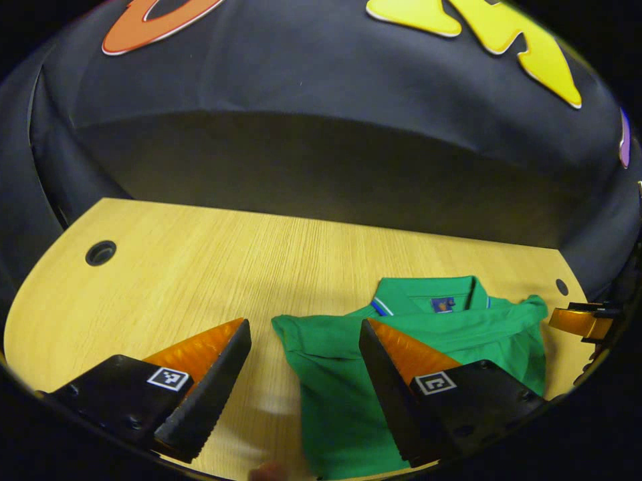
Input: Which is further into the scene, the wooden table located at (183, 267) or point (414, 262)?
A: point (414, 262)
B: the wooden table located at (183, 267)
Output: A
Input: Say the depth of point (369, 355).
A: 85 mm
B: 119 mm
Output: B
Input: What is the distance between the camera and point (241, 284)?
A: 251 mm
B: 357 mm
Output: A
